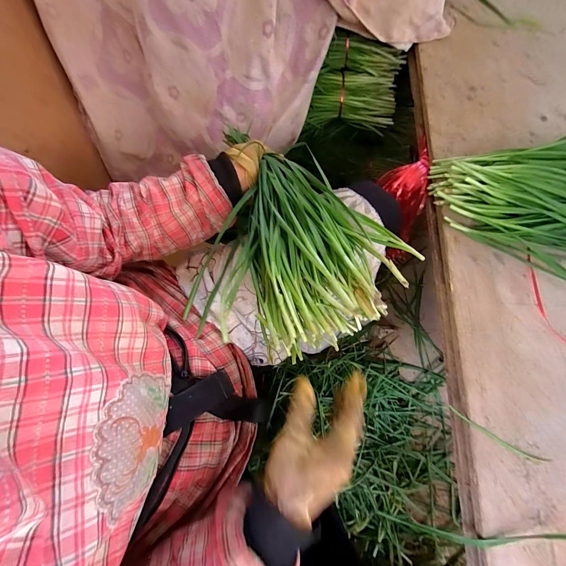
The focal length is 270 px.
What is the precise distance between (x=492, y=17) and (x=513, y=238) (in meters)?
0.47

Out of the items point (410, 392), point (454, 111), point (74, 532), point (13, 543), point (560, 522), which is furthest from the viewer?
point (410, 392)

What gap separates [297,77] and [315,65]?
36mm

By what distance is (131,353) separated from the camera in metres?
0.23

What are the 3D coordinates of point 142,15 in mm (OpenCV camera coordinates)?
(-241, -458, 457)

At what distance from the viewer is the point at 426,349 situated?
2.268ft

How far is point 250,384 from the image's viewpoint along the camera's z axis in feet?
1.18

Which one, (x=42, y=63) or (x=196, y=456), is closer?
(x=196, y=456)

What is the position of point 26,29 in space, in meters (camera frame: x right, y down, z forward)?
(-0.427, -0.423, 0.444)

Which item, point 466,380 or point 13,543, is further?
point 466,380

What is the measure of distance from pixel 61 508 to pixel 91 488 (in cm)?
1.6

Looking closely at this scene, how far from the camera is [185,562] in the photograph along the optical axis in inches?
8.83

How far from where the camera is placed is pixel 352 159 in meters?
0.73

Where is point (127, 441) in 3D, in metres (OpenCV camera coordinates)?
(-0.119, 0.121, 0.203)

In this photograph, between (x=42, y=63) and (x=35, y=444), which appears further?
(x=42, y=63)

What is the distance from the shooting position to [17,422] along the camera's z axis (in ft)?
0.53

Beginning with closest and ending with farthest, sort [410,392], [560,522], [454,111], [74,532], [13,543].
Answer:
[13,543]
[74,532]
[560,522]
[454,111]
[410,392]

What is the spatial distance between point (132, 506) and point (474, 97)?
2.313 feet

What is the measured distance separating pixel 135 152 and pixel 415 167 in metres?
0.60

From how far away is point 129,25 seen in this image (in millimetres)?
480

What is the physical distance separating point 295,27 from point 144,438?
2.094ft

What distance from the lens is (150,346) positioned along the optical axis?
247mm

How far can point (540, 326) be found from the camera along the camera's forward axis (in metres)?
0.33
